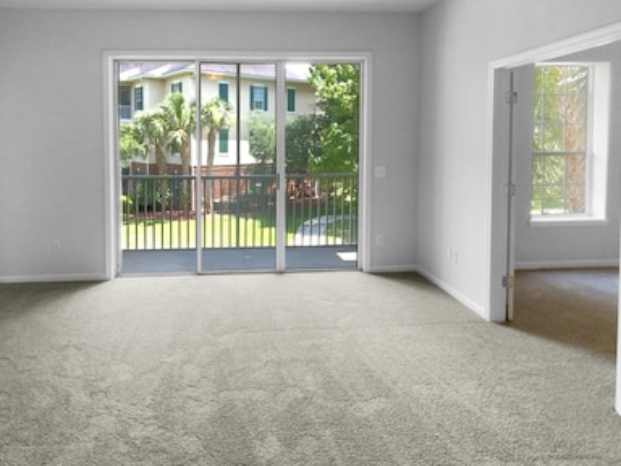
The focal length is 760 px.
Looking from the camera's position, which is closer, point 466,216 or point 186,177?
point 466,216

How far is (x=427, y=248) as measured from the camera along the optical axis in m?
7.41

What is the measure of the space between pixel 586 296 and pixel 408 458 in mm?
4070

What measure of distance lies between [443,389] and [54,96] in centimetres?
487

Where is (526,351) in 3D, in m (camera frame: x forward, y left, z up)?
(4.82, -1.38, -0.76)

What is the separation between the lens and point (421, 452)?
10.5ft

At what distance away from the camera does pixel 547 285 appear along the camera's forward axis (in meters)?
7.21

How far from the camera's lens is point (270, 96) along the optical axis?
302 inches

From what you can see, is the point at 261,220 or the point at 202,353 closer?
the point at 202,353

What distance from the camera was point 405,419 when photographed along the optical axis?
359 cm

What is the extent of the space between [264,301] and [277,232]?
5.24 ft

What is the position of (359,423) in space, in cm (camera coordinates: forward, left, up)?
(355, -23, -90)

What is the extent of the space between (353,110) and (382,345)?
3.43 metres

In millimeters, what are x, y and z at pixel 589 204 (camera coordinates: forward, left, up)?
(8519, -3104, 309)

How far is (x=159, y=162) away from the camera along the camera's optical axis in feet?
25.4

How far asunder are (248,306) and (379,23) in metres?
3.20

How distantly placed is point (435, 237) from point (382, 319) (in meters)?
1.70

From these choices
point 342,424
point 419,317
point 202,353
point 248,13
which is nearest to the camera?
point 342,424

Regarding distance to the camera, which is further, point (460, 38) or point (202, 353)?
point (460, 38)

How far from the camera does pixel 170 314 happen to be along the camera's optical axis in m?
5.83

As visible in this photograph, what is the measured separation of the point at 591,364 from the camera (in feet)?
14.8

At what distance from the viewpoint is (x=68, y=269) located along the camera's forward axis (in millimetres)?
7292

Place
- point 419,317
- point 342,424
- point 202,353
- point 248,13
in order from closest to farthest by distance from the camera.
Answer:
1. point 342,424
2. point 202,353
3. point 419,317
4. point 248,13
